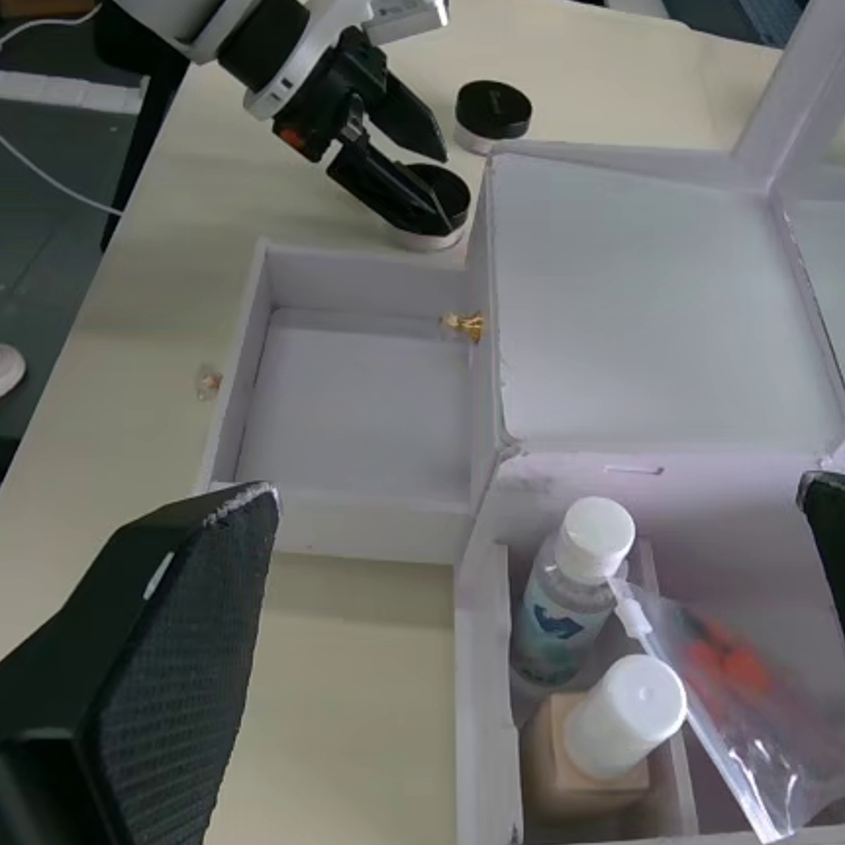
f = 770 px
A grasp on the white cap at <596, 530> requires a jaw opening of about 0.021 metres.
